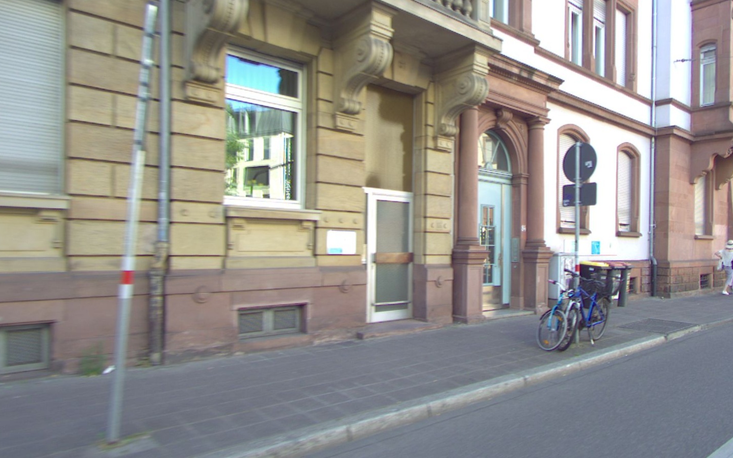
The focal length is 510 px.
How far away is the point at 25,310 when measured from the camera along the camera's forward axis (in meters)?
5.19

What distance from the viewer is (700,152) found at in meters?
15.3

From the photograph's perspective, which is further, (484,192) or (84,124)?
(484,192)

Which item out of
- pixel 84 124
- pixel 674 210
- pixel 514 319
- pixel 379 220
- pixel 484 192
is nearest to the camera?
pixel 84 124

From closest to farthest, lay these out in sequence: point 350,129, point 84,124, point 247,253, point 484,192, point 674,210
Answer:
point 84,124
point 247,253
point 350,129
point 484,192
point 674,210

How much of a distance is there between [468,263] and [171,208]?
5.18m

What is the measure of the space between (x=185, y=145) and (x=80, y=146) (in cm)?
108

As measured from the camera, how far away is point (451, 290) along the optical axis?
29.1 feet

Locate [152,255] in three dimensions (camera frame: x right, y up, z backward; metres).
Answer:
(-2.45, -0.30, -5.90)

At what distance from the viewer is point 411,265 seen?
28.8 ft

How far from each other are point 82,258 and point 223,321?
5.51ft

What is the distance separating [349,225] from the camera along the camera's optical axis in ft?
25.0

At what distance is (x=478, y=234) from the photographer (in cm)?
1008

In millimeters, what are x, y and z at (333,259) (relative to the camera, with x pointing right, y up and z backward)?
(-480, -437, -7398)

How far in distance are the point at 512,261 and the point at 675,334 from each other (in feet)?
10.9

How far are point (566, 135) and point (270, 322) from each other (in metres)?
8.83

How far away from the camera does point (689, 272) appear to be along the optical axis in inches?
590

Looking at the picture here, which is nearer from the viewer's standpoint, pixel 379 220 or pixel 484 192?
pixel 379 220

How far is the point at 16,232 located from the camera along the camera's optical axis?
205 inches

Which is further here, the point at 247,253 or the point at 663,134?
the point at 663,134

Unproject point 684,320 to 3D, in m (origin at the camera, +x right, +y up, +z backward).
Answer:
(6.14, -1.69, -9.52)

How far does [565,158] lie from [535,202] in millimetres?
2772

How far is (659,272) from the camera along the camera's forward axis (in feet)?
47.3
